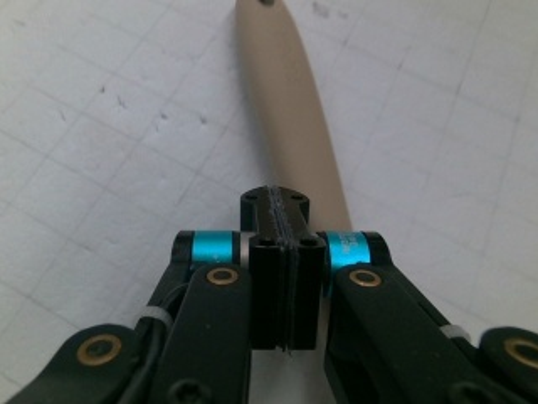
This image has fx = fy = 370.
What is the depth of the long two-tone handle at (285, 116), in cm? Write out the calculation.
Physical span ≈ 2.2 cm
Edge pixels: (261, 124), (319, 107)
Span in pixels = √((319 - 261)² + (124 - 107)²) = 60 px
Distance from the camera = focal length × physical span / span in pixels = 370 × 2.2 / 60 = 13.6 cm
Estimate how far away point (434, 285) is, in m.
0.115
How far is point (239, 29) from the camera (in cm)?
14.4
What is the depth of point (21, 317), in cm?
10.4
